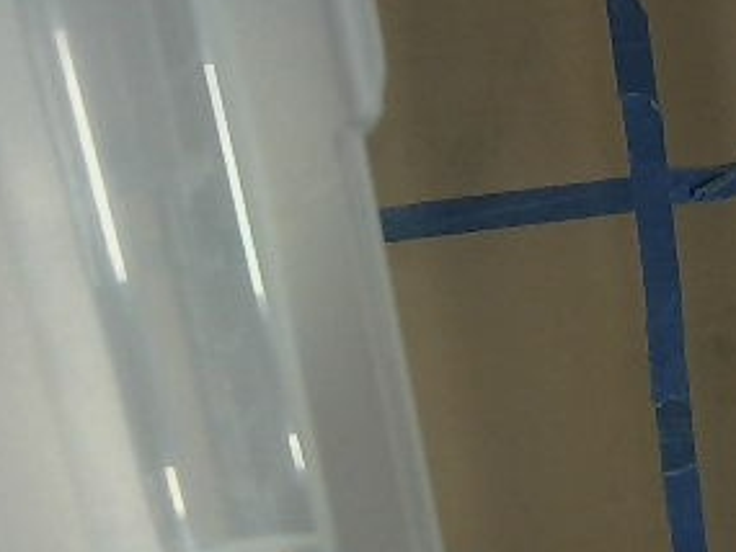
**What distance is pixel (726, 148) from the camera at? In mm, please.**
304 mm

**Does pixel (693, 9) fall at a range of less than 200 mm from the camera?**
No

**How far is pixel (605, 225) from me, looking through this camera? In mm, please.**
317 mm

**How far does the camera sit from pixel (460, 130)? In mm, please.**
314 mm

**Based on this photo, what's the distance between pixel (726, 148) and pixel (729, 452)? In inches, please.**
3.5 in

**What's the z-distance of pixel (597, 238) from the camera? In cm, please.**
31.8 cm

